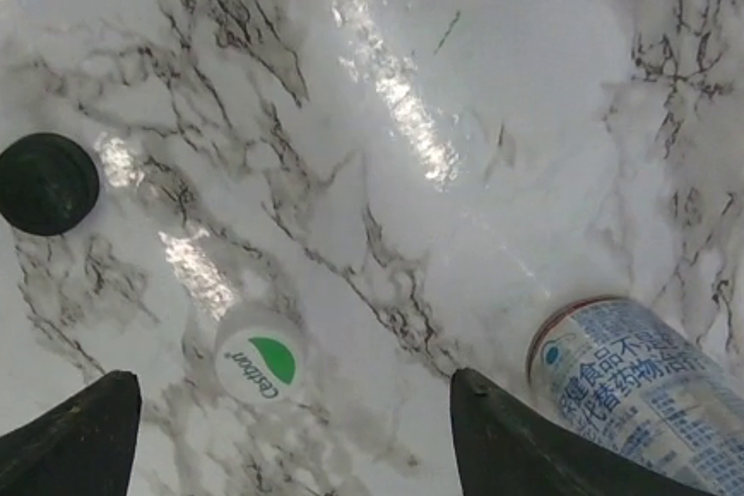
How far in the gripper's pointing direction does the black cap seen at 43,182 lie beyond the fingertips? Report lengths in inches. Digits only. 3.0
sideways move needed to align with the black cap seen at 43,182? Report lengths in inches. 3.0 to the left
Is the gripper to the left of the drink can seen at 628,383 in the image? yep
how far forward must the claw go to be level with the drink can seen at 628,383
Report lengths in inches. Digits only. 1.0
